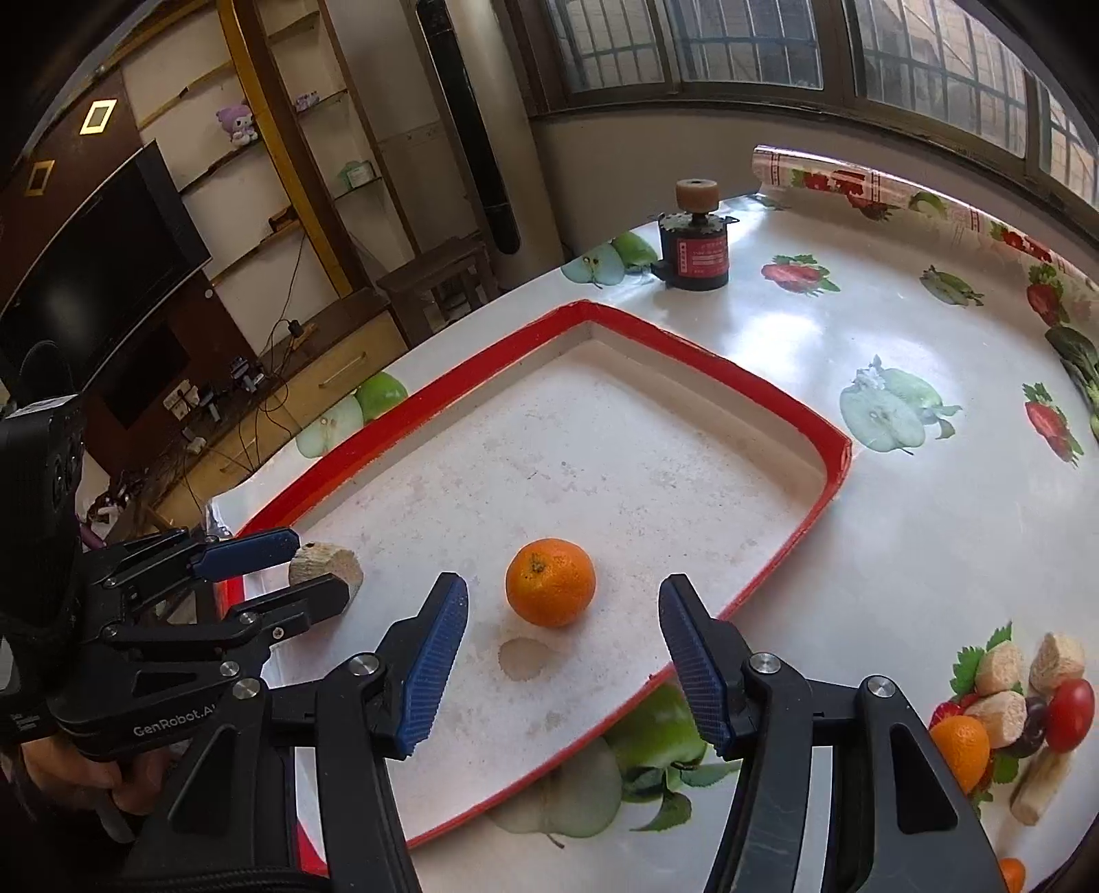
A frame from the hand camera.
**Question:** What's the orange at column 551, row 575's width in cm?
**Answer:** Around 3.4cm

